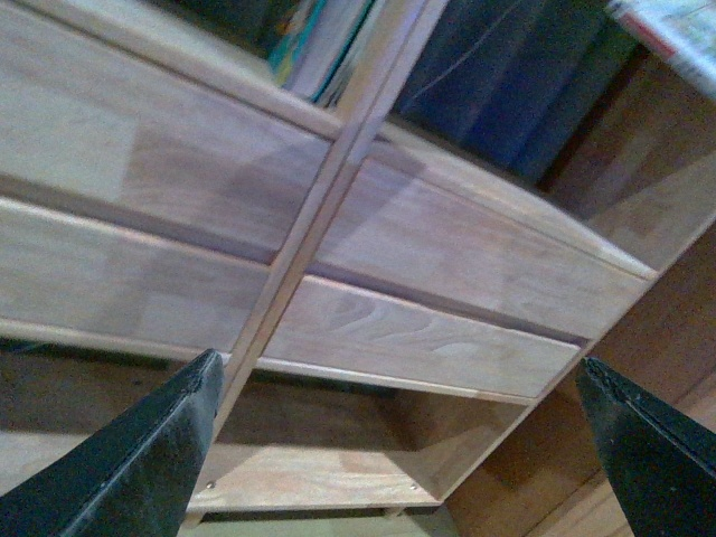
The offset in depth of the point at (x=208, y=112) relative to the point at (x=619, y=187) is -424 mm.
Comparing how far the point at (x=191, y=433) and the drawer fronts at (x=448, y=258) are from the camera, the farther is the drawer fronts at (x=448, y=258).
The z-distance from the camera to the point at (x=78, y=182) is 375 mm.
